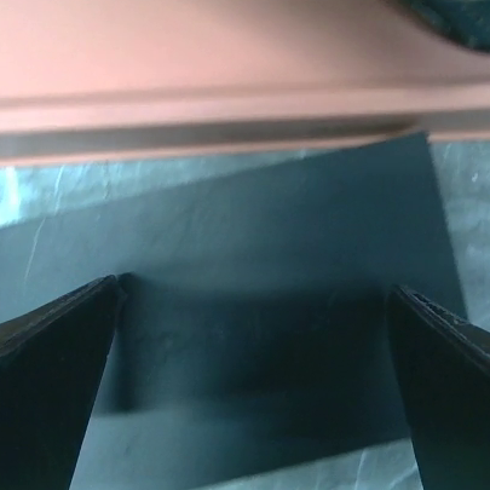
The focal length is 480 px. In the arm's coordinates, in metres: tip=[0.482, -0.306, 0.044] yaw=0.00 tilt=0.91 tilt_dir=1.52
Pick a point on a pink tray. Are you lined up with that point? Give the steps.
Pink tray: pixel (195, 45)
Where the gripper would land if it went straight down: (249, 291)
Gap right in the picture ≈ -0.019 m
Gap up in the picture ≈ 0.084 m
Picture right, in the arm's axes = (cos(yaw), sin(yaw)) = (cos(0.00), sin(0.00)) = (1.000, 0.000)
Picture up, in the arm's axes = (-sin(yaw), cos(yaw)) = (0.000, 1.000)
Move = gap right × picture right + gap up × picture up = -0.019 × (1.000, 0.000) + 0.084 × (0.000, 1.000) = (-0.019, 0.084) m
New position = tip + move = (0.482, -0.306) + (-0.019, 0.084) = (0.463, -0.222) m
Length of the move = √((-0.019)² + 0.084²) = 0.086 m
Lined up (within 0.02 m)? 0.086 ≥ 0.02, so no
